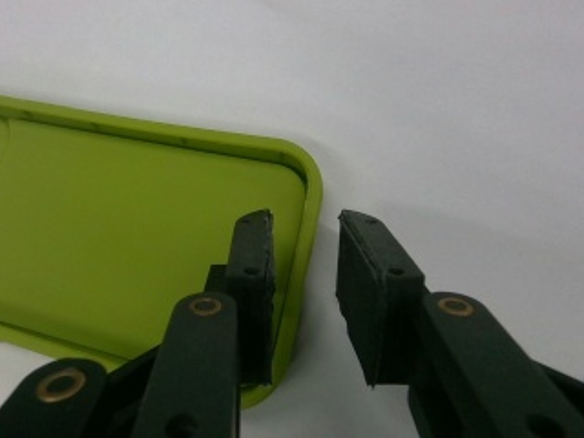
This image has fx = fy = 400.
Is the spot at pixel 95,62 farther from the camera than the spot at pixel 289,276, or is it the other way around?
the spot at pixel 95,62
Depth of the spot at pixel 409,181 from the viewer?
124 millimetres
What's the depth to the spot at pixel 309,384?
113 millimetres
